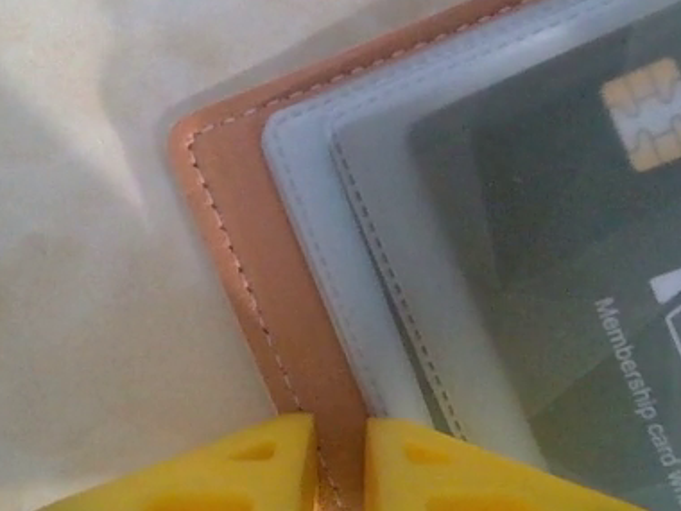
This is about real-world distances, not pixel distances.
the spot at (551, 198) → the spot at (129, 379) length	59 millimetres
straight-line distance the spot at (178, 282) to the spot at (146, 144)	19 millimetres
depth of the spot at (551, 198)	89 millimetres
